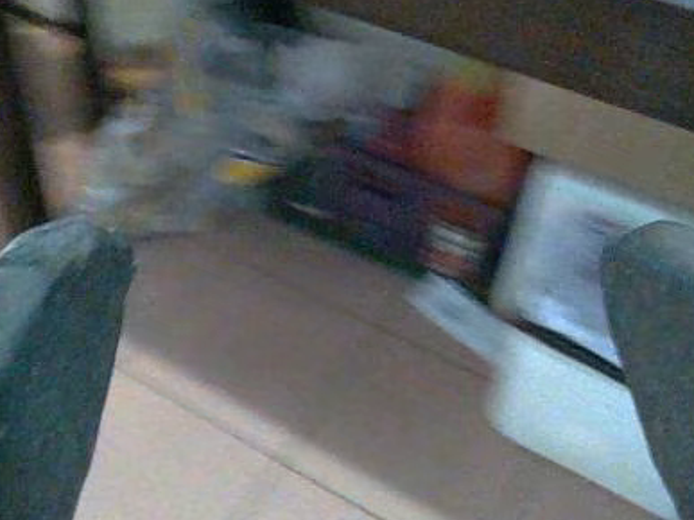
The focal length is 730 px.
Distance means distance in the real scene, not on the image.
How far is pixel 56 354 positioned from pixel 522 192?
1030mm

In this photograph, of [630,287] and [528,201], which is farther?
[528,201]

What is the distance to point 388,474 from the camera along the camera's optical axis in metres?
0.948

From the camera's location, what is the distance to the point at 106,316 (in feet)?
0.297

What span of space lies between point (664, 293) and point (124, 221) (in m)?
1.174

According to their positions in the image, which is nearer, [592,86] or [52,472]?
[52,472]

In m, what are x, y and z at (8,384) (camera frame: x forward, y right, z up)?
(0.064, -0.030, -0.011)

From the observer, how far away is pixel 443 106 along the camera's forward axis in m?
1.064

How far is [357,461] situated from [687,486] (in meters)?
0.907

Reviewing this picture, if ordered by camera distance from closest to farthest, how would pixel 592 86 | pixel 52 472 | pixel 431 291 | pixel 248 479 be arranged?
pixel 52 472, pixel 592 86, pixel 248 479, pixel 431 291

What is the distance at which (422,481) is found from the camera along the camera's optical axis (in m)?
0.945

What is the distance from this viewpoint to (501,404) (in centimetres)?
98.0

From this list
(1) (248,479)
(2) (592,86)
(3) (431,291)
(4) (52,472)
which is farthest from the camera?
(3) (431,291)

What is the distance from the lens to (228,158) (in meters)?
1.084

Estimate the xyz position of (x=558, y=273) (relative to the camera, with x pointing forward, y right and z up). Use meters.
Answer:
(0.878, 0.255, -0.016)

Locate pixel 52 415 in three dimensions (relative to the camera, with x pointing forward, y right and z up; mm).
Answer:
(74, -29, -16)

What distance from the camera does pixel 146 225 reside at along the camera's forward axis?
1.205m

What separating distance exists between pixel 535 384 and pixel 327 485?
288 mm

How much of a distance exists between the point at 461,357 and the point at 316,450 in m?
0.269

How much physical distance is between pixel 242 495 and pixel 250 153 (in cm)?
49.0

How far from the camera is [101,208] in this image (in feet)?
3.879

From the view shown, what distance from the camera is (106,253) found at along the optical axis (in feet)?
0.294

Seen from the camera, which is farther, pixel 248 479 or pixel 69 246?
pixel 248 479
